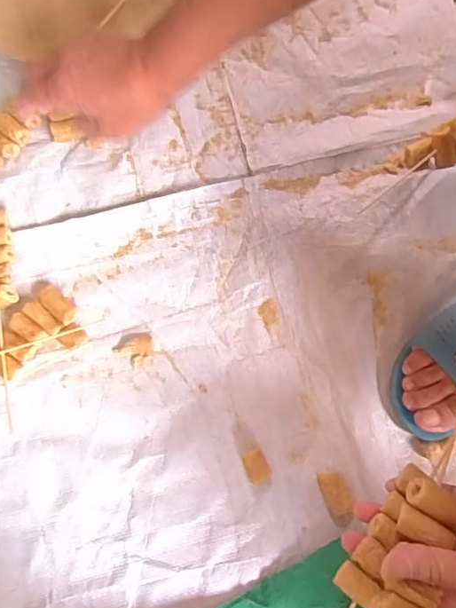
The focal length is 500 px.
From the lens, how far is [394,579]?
30.3 centimetres

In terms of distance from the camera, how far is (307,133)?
21.36 inches

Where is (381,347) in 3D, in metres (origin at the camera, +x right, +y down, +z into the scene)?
(0.148, 0.042, 0.469)

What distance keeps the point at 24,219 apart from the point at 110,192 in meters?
0.090

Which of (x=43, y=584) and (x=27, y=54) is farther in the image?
(x=27, y=54)

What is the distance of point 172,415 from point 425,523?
23.6 centimetres

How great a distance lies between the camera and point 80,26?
0.562 metres

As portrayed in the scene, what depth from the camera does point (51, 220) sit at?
0.516 meters

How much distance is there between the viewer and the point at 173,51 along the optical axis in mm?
376

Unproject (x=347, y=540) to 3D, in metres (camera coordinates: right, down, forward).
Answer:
(0.088, 0.174, 0.352)

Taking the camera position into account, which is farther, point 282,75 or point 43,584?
point 282,75

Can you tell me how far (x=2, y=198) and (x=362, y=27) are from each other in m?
0.438

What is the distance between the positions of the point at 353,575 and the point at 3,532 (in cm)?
29.9

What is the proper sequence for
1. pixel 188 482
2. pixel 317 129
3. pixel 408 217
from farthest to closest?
pixel 317 129, pixel 408 217, pixel 188 482

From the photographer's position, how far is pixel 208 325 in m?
0.482

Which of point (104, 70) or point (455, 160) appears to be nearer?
point (104, 70)

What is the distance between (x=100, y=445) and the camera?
45.5 centimetres

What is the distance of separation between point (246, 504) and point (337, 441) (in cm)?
10.1

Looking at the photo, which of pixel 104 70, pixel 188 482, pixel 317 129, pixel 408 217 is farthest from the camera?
pixel 317 129

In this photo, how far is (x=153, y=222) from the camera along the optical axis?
20.15 inches

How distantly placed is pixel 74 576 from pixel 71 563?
0.011 m

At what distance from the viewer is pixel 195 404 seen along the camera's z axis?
0.464m

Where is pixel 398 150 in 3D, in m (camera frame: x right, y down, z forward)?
(0.181, -0.161, 0.520)
